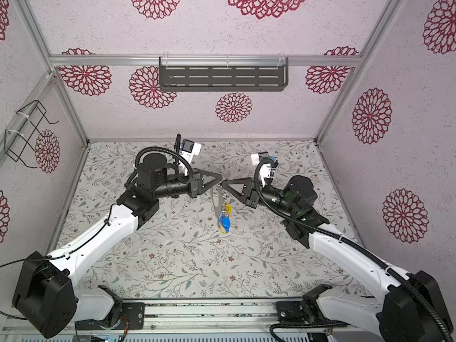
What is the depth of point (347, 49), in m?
0.938
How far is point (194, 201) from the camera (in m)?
1.020
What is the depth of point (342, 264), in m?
0.516
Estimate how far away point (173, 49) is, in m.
0.933
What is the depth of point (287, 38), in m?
0.905
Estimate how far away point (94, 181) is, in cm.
107.9
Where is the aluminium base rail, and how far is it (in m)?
(296, 317), 0.747 m
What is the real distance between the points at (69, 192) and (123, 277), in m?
0.481
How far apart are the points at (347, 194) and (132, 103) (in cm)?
103.8
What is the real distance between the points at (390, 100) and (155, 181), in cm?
85.1
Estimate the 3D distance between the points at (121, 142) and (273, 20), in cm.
83.4
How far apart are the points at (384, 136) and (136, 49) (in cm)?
96.0
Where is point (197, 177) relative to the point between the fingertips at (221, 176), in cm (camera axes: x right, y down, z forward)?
-6.8, -0.2, -6.7
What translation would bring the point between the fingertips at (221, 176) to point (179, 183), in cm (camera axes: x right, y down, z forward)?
-11.2, 1.3, -5.5
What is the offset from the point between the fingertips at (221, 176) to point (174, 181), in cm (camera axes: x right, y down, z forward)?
-12.4, 0.8, -5.6
